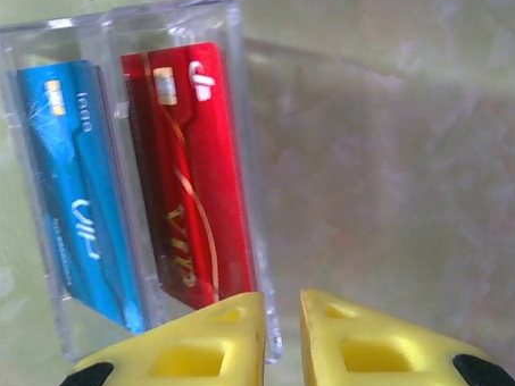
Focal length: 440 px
Q1. Required end-effector translation to the red credit card?
A1. 2.8 centimeters left; 2.4 centimeters up; 4.6 centimeters forward.

